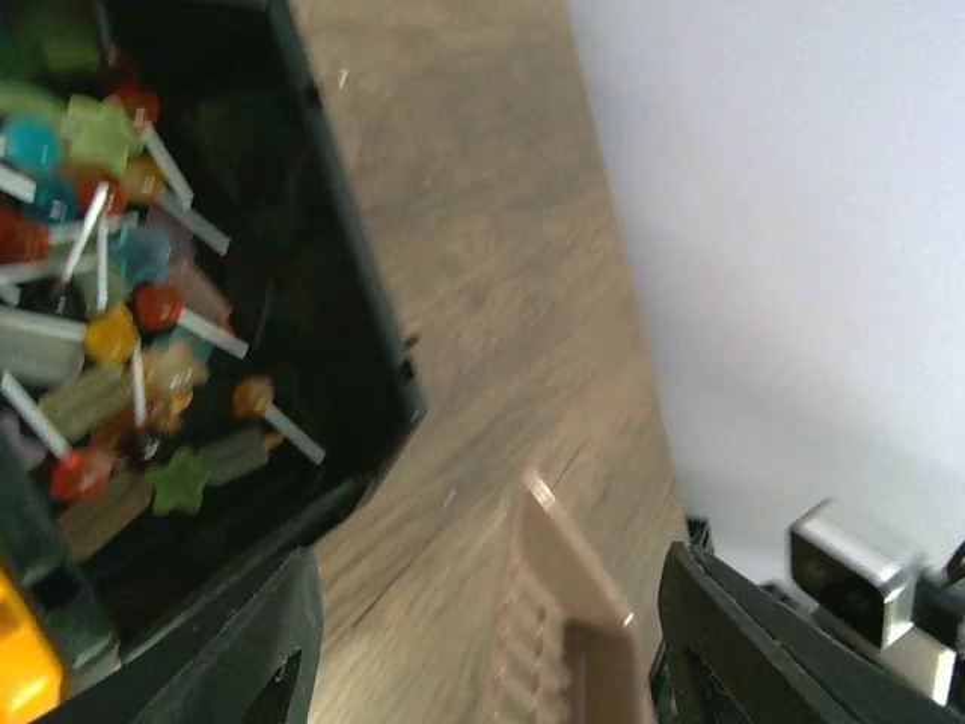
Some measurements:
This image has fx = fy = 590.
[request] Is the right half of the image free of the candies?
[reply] Yes
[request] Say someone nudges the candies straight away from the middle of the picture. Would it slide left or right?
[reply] Left
